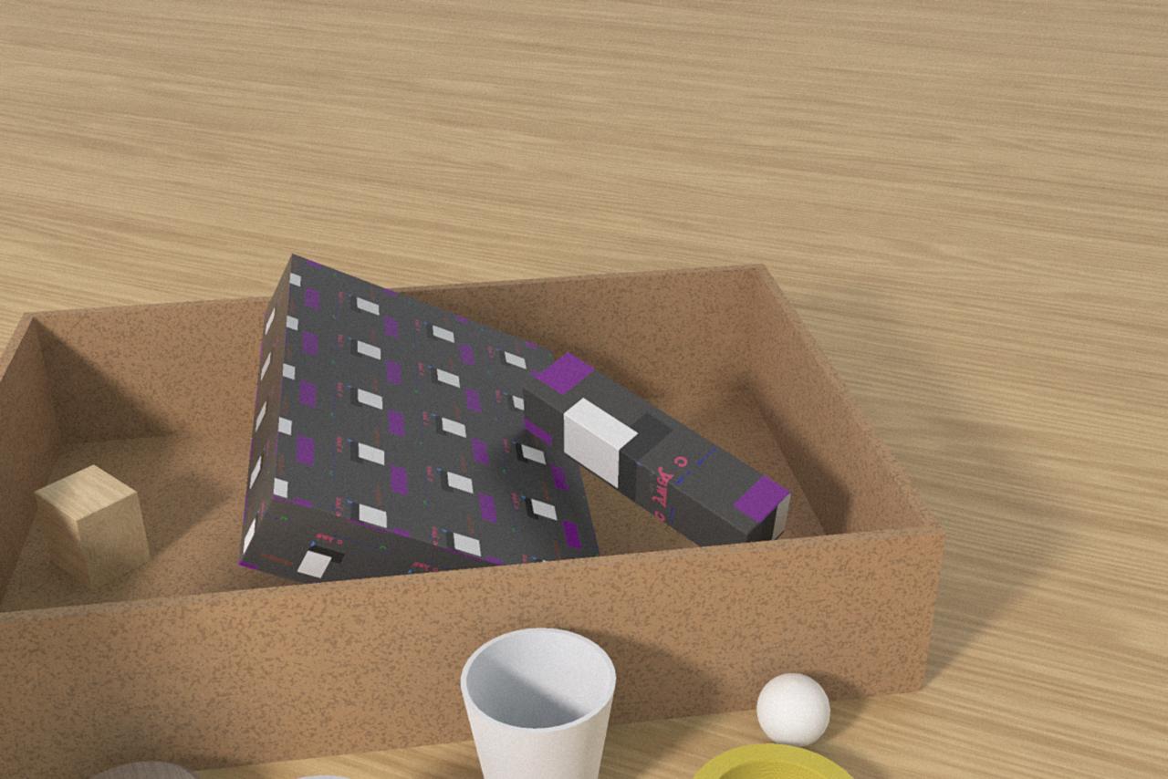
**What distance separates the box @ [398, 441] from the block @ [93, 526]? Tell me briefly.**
23.9 cm or so.

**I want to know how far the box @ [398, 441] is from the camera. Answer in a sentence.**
The depth is 81.7 cm.

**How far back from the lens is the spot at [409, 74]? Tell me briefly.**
207.9 cm or so.

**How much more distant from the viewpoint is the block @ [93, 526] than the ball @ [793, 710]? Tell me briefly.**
13.9 cm.

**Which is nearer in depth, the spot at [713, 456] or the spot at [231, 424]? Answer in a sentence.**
The spot at [713, 456] is closer.

